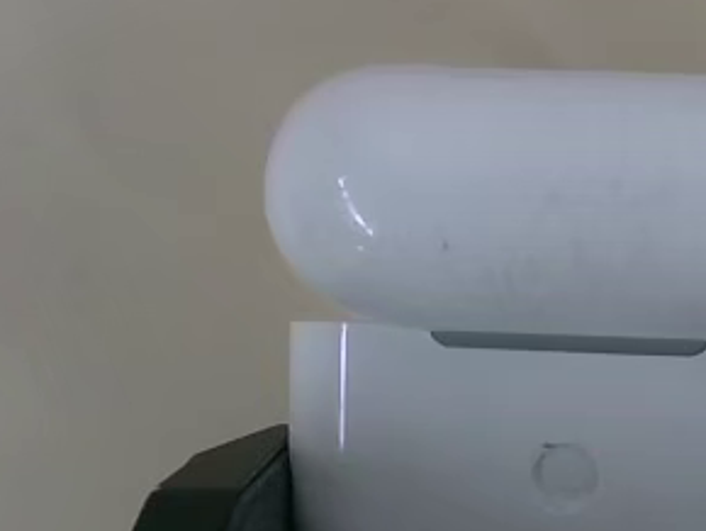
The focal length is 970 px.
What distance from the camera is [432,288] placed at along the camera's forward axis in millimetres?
77

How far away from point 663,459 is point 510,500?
0.046ft

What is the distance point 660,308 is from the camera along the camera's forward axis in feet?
0.245

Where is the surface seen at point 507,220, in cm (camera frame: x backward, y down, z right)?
(-7.3, -0.3, 1.2)

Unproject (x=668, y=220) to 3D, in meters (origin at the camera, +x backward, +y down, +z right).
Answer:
(-0.071, -0.003, 0.024)

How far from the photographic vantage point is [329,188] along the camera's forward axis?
76mm

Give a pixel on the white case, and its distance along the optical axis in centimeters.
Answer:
(563, 493), 8.2 centimeters

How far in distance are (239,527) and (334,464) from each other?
1.4cm

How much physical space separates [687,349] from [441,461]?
0.078ft

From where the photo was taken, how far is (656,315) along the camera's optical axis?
0.075 m

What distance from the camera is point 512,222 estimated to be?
7.3 cm

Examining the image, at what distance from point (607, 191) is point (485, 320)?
15mm

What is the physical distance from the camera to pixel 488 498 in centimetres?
8.3

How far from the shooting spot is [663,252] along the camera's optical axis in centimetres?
7.2

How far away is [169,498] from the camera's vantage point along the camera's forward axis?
0.250 feet
